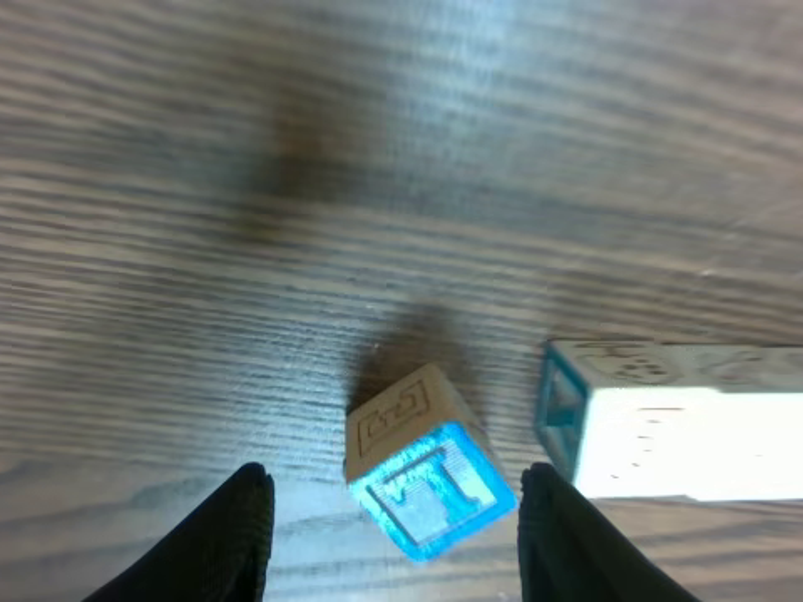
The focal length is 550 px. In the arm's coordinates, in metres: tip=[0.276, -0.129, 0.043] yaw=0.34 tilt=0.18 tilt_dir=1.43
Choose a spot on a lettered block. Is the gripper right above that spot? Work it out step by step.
Lettered block: at (429, 485)
Going straight down, the gripper lands at: (368, 368)
Error right in the picture ≈ 0.012 m
Error up in the picture ≈ -0.016 m
Picture right, in the arm's axes = (cos(yaw), sin(yaw)) = (cos(0.34), sin(0.34)) = (0.943, 0.333)
Picture up, in the arm's axes = (-sin(yaw), cos(yaw)) = (-0.333, 0.943)
Move = error right * picture right + error up * picture up = 0.012 * (0.943, 0.333) + (-0.016) * (-0.333, 0.943) = (0.017, -0.011) m
Target = tip + move = (0.276, -0.129) + (0.017, -0.011) = (0.293, -0.140) m
Length of the move = sqrt(0.017^2 + (-0.011)^2) = 0.02025 m
Lined up (within 0.02 m)? 0.02025 >= 0.02, so no
